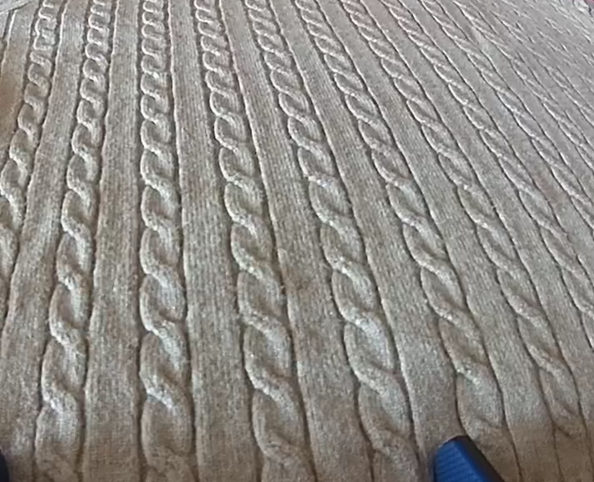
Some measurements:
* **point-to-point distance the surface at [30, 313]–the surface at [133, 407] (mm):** 40
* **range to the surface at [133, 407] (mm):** 107
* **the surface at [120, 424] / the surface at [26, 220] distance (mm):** 75
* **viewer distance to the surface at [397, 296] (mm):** 137
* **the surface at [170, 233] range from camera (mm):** 143
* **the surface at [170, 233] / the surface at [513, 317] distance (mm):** 101
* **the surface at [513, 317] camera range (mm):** 138
